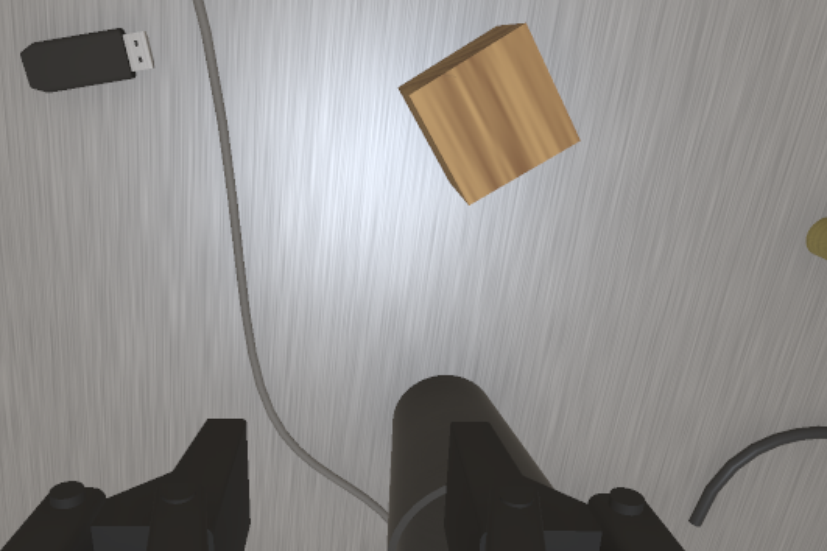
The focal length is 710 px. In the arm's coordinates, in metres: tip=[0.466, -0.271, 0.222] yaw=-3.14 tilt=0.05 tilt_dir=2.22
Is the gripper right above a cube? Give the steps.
Cube: at (489, 111)
Going straight down, the gripper lands at: (337, 214)
Gap right in the image ≈ 0.054 m
Gap up in the image ≈ 0.049 m
Image right, in the arm's axes = (cos(yaw), sin(yaw)) = (cos(-3.14), sin(-3.14)) = (-1.000, -0.002)
Image up, in the arm's axes = (-sin(yaw), cos(yaw)) = (0.002, -1.000)
Move = gap right × image right + gap up × image up = 0.054 × (-1.000, -0.002) + 0.049 × (0.002, -1.000) = (-0.054, -0.049) m
Target = tip + move = (0.466, -0.271) + (-0.054, -0.049) = (0.412, -0.320) m
Distance to move = √((-0.054)² + (-0.049)²) = 0.073 m
Lined up (within 0.02 m)? 0.073 ≥ 0.02, so no
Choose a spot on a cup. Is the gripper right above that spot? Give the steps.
Cup: at (425, 481)
Going straight down, the gripper lands at: (337, 214)
Gap right in the image ≈ 0.032 m
Gap up in the image ≈ -0.078 m
Image right, in the arm's axes = (cos(yaw), sin(yaw)) = (cos(-3.14), sin(-3.14)) = (-1.000, -0.002)
Image up, in the arm's axes = (-sin(yaw), cos(yaw)) = (0.002, -1.000)
Move = gap right × image right + gap up × image up = 0.032 × (-1.000, -0.002) + (-0.078) × (0.002, -1.000) = (-0.032, 0.078) m
Target = tip + move = (0.466, -0.271) + (-0.032, 0.078) = (0.434, -0.193) m
Distance to move = √((-0.032)² + 0.078²) = 0.084 m
Lined up (within 0.02 m)? 0.084 ≥ 0.02, so no
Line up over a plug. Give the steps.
Plug: at (86, 59)
Going straight down, the gripper lands at: (337, 214)
Gap right in the image ≈ -0.101 m
Gap up in the image ≈ 0.063 m
Image right, in the arm's axes = (cos(yaw), sin(yaw)) = (cos(-3.14), sin(-3.14)) = (-1.000, -0.002)
Image up, in the arm's axes = (-sin(yaw), cos(yaw)) = (0.002, -1.000)
Move = gap right × image right + gap up × image up = -0.101 × (-1.000, -0.002) + 0.063 × (0.002, -1.000) = (0.101, -0.063) m
Target = tip + move = (0.466, -0.271) + (0.101, -0.063) = (0.567, -0.334) m
Distance to move = √(0.101² + (-0.063)²) = 0.119 m
Lined up before the move (within 0.02 m)? 0.119 ≥ 0.02, so no
